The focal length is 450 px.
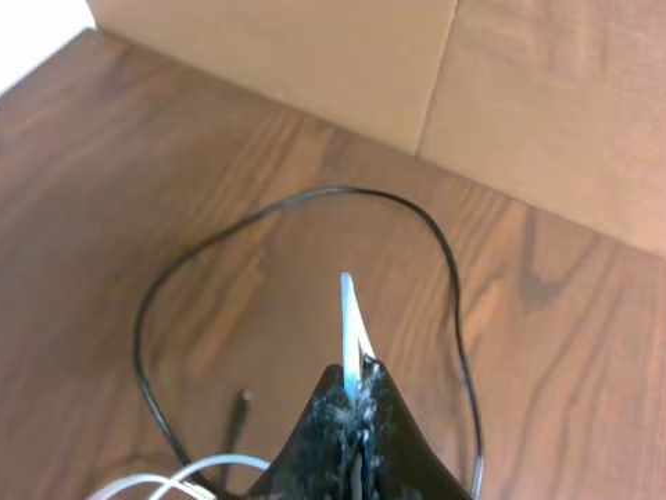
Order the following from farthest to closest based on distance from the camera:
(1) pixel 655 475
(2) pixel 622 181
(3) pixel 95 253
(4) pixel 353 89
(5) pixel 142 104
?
(5) pixel 142 104, (4) pixel 353 89, (3) pixel 95 253, (2) pixel 622 181, (1) pixel 655 475

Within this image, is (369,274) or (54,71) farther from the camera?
(54,71)

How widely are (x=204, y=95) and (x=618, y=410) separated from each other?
486 mm

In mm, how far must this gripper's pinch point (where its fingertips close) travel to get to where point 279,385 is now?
257

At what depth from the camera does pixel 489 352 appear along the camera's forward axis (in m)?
0.35

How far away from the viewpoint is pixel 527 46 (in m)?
0.32

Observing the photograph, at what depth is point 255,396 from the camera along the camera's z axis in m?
0.34

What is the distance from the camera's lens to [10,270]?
1.258 feet

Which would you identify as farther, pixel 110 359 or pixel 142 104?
pixel 142 104

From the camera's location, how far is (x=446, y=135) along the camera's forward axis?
0.42 meters

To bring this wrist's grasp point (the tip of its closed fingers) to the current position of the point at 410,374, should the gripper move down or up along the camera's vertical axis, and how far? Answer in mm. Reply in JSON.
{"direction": "down", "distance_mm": 61}

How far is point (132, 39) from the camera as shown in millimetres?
535

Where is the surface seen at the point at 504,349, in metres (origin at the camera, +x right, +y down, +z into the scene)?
(0.137, 0.079, 0.356)

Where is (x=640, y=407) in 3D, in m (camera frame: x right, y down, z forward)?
(0.234, 0.120, 0.334)

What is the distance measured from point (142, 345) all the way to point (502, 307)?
0.960 feet

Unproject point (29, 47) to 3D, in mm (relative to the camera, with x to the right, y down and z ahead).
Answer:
(-329, -219, 491)

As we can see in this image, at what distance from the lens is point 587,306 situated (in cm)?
37.5

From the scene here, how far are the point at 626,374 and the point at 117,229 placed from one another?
0.44 m

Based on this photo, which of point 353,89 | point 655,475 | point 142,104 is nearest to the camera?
point 655,475

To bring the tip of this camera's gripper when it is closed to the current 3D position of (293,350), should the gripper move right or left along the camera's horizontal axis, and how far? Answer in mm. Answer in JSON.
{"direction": "left", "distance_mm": 33}

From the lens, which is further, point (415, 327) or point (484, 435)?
point (415, 327)

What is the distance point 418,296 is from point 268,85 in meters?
0.28

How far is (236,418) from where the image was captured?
1.072 feet

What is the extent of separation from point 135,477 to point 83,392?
0.248 feet

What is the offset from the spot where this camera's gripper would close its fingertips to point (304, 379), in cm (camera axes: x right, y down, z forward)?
(-2.3, 6.4, 24.7)

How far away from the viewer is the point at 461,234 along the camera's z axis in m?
0.41

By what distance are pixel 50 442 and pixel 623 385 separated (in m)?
0.43
